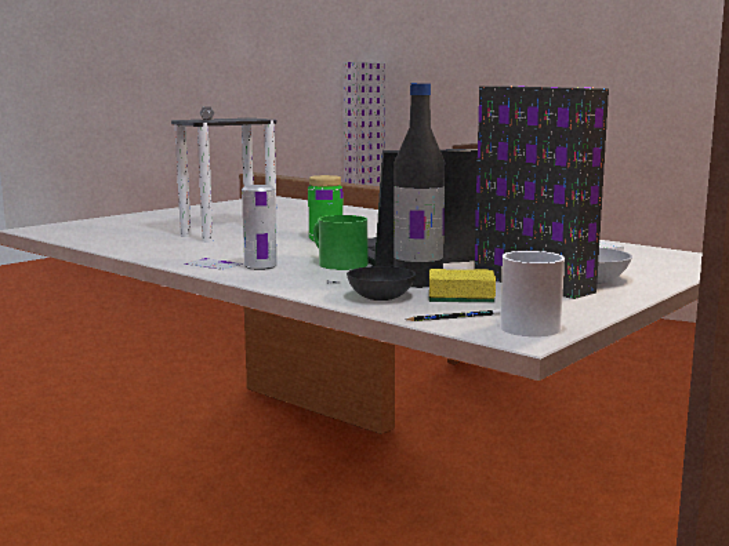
> How much distance separates the camera from the can at pixel column 258, row 226?
Options: 78 cm | 140 cm
140 cm
> depth of the surface at column 276, row 543
Options: 135 cm | 223 cm
223 cm
> Is it more than 300 cm from the camera to the bowl at pixel column 381, row 288?
Options: Yes | No
No
> What's the as-the-crow-flies distance from the surface at column 276, row 543 to the surface at column 365, row 203?
Options: 179 cm | 109 cm
109 cm
> Let me check the distance from the surface at column 351, row 363 to the jar at pixel column 323, row 199.
Options: 138 cm | 236 cm
138 cm
> Tell me if the jar at pixel column 323, row 199 is nearer to the camera than 100 cm.
Options: Yes | No
No
> What's the depth of the mug at pixel column 532, row 292 in this frame?
Options: 103 cm | 207 cm | 52 cm | 413 cm
103 cm
> Estimate depth: the surface at column 365, row 203.
Options: 174 cm | 277 cm
277 cm
